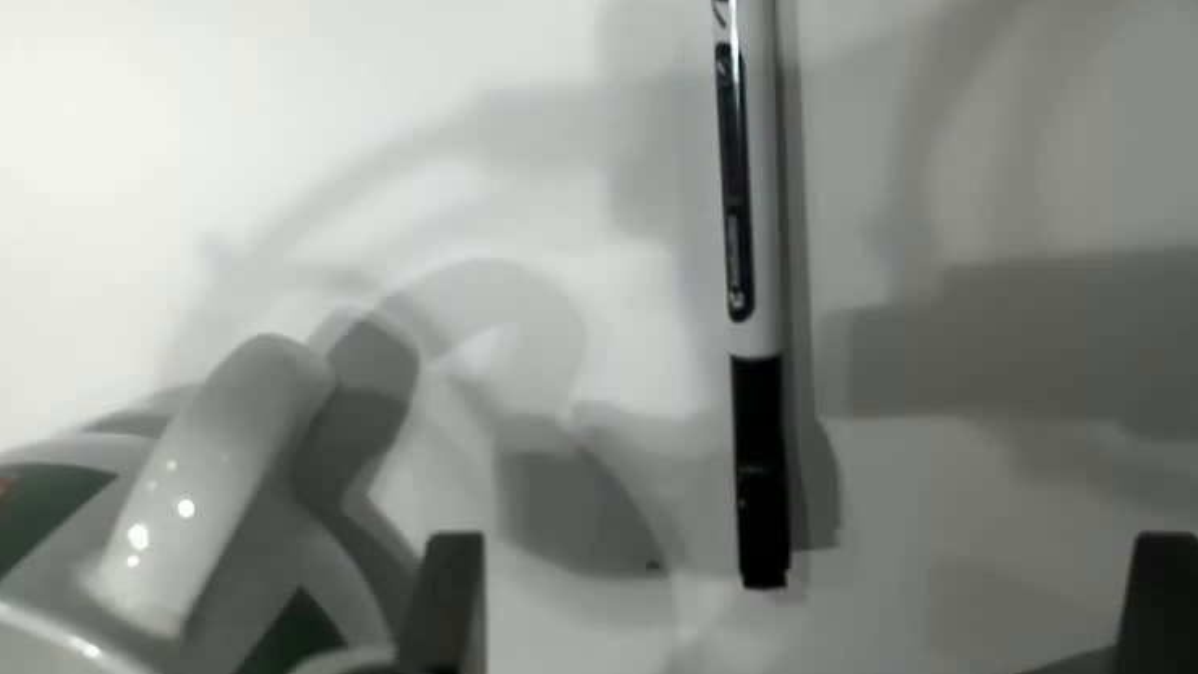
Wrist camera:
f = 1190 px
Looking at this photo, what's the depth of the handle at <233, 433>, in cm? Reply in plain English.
The estimated depth of the handle at <233, 433> from the camera is 18.1 centimetres.
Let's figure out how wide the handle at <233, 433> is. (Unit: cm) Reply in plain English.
Measured across, the handle at <233, 433> comes to 1.7 centimetres.
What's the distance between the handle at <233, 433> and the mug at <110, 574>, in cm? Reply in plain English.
In the real scene, the handle at <233, 433> and the mug at <110, 574> are separated by 2.8 centimetres, point to point.
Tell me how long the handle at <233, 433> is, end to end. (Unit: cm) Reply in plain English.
Taking its longest dimension, the handle at <233, 433> measures about 5.2 centimetres.
